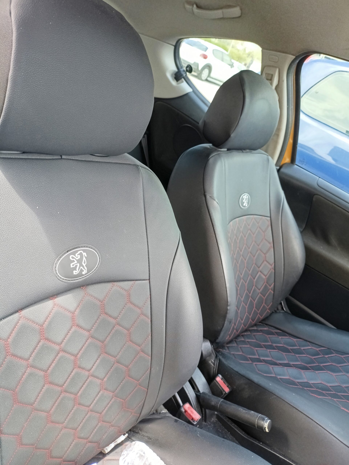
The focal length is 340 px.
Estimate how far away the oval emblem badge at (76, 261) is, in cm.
53.9
